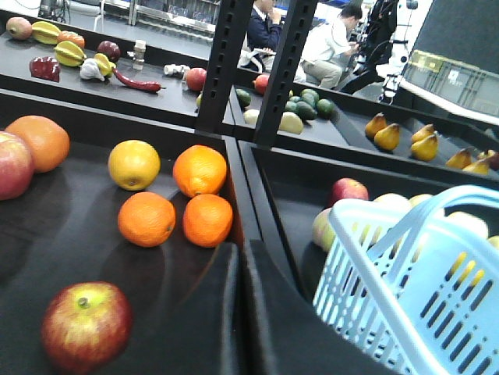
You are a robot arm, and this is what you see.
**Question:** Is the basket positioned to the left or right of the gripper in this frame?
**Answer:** Right.

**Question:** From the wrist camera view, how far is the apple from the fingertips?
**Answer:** Around 249mm.

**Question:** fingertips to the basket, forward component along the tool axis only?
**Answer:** Around 324mm.

